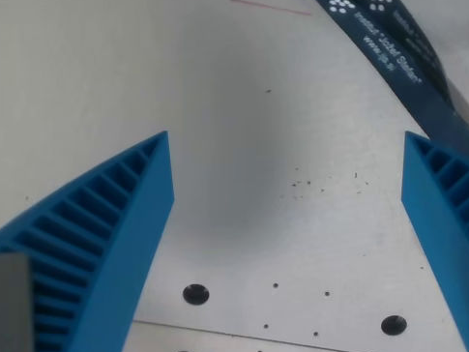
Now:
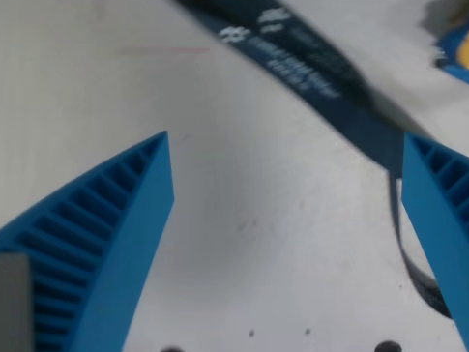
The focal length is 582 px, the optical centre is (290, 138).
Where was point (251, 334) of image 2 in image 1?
[274, 286]
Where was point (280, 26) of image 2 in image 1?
[383, 7]
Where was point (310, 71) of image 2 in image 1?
[399, 54]
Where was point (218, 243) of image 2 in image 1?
[268, 196]
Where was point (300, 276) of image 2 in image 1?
[334, 241]
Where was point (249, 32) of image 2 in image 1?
[353, 7]
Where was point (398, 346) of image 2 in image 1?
[404, 322]
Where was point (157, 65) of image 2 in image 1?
[260, 20]
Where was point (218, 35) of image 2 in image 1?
[326, 3]
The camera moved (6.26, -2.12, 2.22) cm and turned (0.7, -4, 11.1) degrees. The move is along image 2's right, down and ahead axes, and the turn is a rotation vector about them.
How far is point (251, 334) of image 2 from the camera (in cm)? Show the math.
Match in image 1: (274, 286)
Lens distortion: small
With the camera's turn undone = (274, 286) rotated by (-0.7, 4, -11.1) degrees = (344, 290)
Disparity in x = 344 - 251 = 93 px
Pixels from centre = 344 - 290 = 54 px
Depth = (focal length * move right - pixels from centre * move ahead) / disparity = (582 * 6.26 - 54 * 2.22) / 93 = (3643.32 - 119.88) / 93 = 3523.44 / 93 = 37.9 cm
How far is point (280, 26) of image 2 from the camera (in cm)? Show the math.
Match in image 1: (383, 7)
Lens distortion: small
With the camera's turn undone = (383, 7) rotated by (-0.7, 4, -11.1) degrees = (398, -7)
Disparity in x = 398 - 280 = 118 px
Pixels from centre = 398 - 290 = 108 px
Depth = (focal length * move right - pixels from centre * move ahead) / disparity = (582 * 6.26 - 108 * 2.22) / 118 = (3643.32 - 239.76) / 118 = 3403.56 / 118 = 28.8 cm
